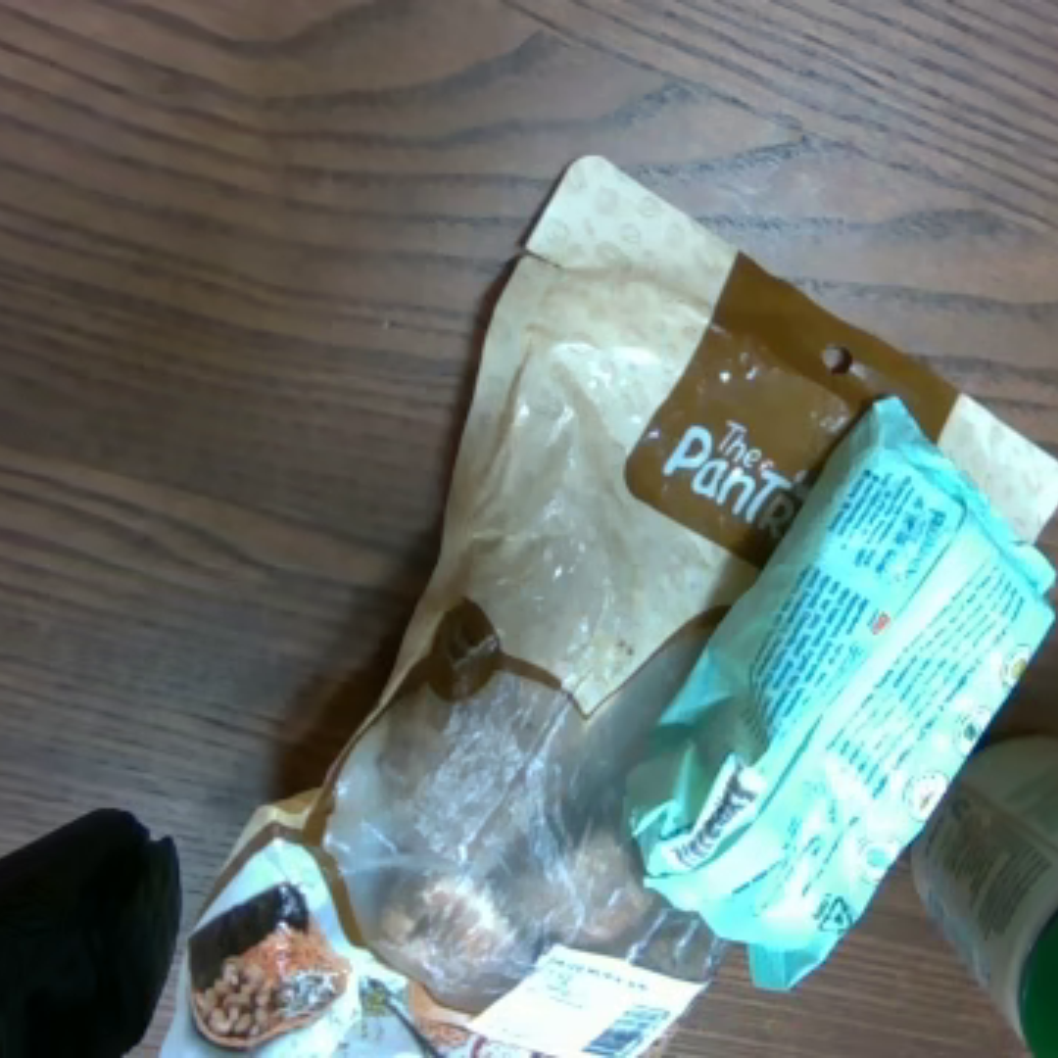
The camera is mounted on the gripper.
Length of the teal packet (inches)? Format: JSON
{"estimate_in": 4.6}
